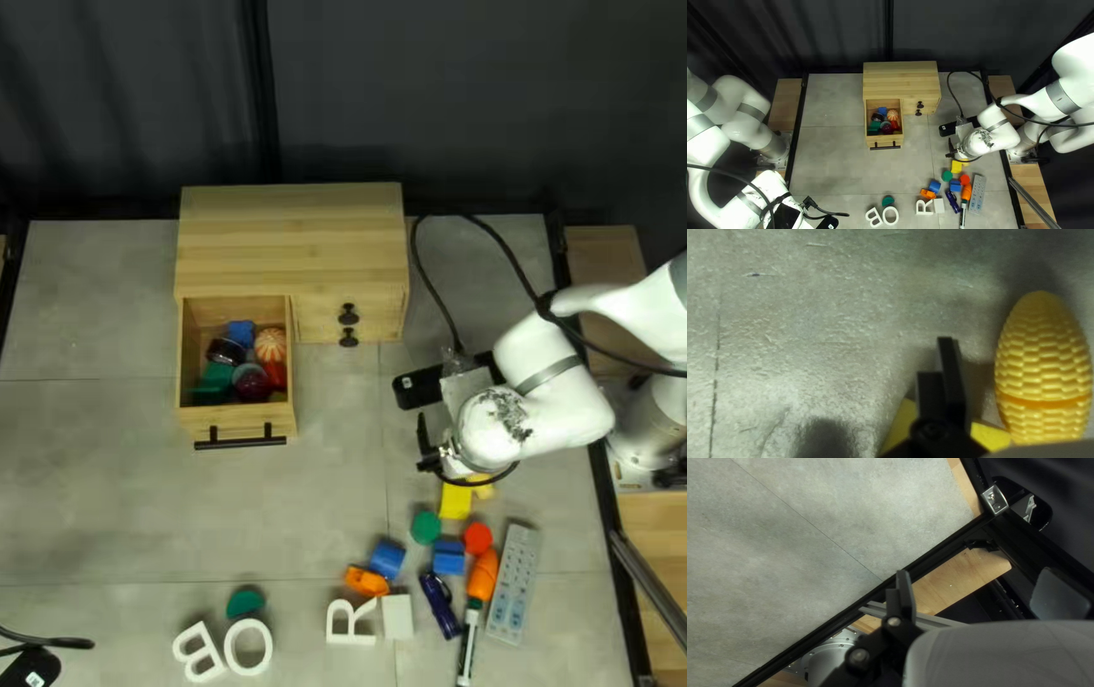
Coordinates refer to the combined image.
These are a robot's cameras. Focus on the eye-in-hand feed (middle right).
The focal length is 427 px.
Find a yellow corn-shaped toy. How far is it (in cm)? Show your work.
Pixel: (1043, 358)
Edge pixels: (994, 370), (1092, 364)
Size in pixels = √((1092 − 994)² + (370 − 364)²) = 98 px
Actual size ≈ 3.6 cm
Depth = focal length × actual size / size in pixels = 427 × 3.6 / 98 = 15.7 cm
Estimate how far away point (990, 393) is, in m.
0.20
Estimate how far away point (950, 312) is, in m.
0.18
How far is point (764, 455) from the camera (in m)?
0.19
